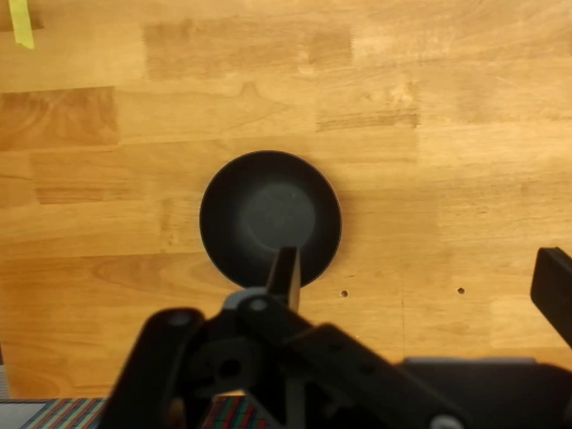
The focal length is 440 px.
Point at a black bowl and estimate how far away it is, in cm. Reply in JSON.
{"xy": [270, 209], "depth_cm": 59.6}
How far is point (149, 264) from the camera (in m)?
0.623
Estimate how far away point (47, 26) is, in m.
0.575
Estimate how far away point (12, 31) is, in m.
0.579
